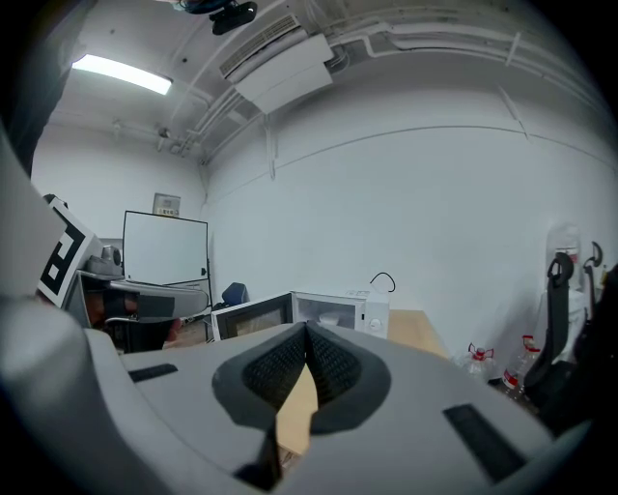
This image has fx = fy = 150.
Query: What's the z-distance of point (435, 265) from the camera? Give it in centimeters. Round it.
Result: 77 cm
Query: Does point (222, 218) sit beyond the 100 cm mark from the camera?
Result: yep
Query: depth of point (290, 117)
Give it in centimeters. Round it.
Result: 135 cm
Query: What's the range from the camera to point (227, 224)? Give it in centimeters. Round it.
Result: 180 cm
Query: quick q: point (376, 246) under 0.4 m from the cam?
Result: nope
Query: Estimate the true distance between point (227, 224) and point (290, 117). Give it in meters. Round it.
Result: 1.55 m
